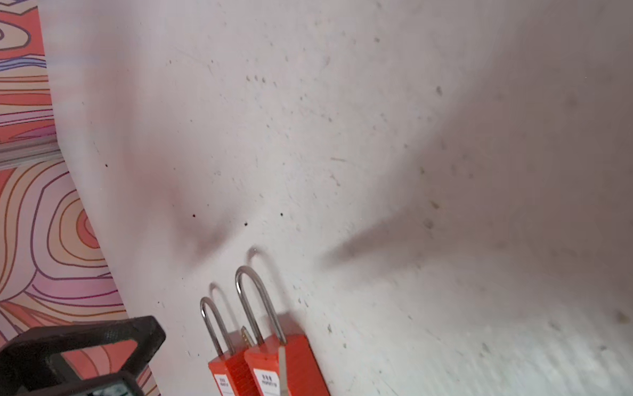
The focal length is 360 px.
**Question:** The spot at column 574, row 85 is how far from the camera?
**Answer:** 0.076 m

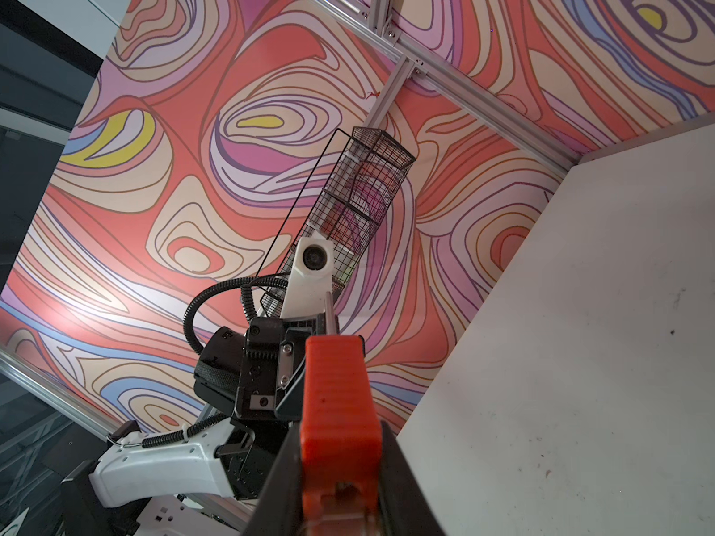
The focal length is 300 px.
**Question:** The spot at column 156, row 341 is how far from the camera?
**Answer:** 0.674 m

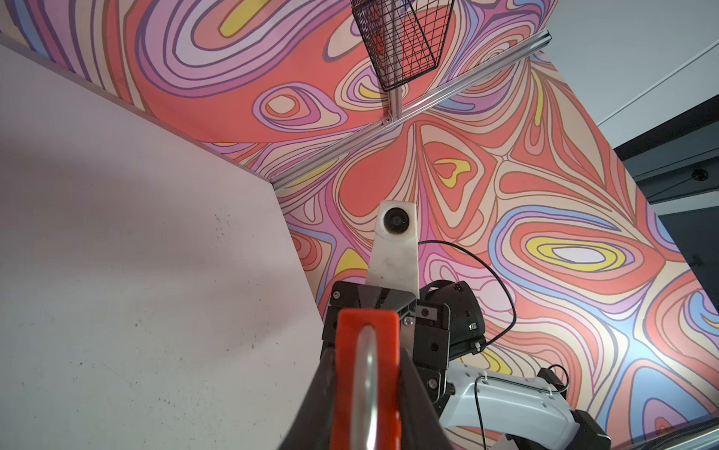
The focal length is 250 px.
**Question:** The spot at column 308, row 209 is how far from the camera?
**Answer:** 0.842 m

